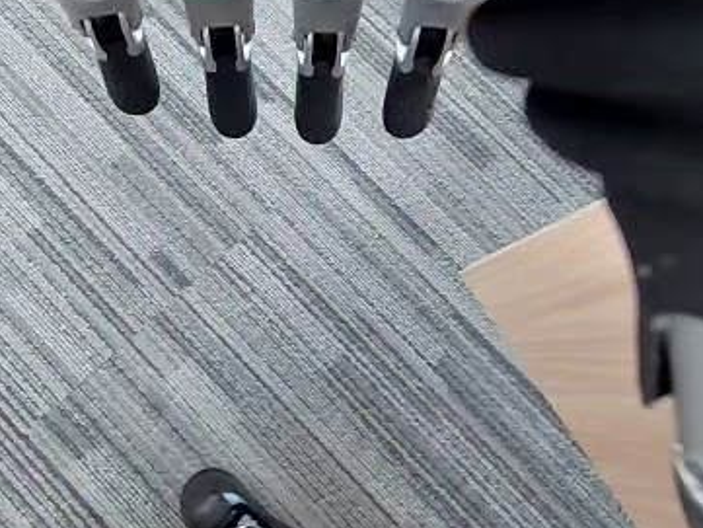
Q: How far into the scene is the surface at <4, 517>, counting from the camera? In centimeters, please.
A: ~47.8 centimeters
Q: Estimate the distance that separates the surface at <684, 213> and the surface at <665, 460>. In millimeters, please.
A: ~471 millimeters
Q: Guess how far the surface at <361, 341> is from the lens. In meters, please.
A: ~0.580 meters
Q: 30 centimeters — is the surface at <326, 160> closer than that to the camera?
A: no
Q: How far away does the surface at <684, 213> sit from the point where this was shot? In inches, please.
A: ~2.0 inches
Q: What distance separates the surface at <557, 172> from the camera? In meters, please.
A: ~0.679 meters
